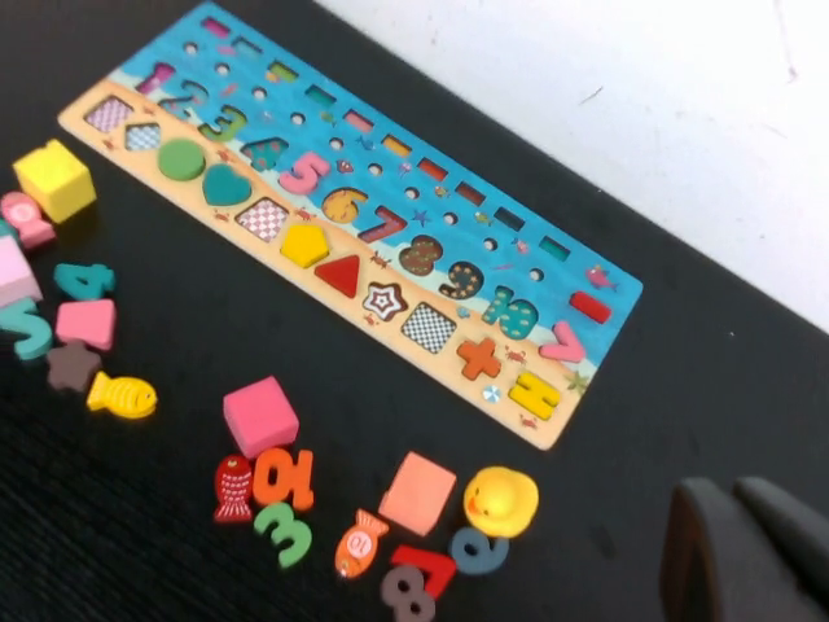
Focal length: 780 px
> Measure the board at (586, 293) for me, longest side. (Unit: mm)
approx. 462 millimetres
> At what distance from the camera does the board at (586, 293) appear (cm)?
approx. 66.5 centimetres
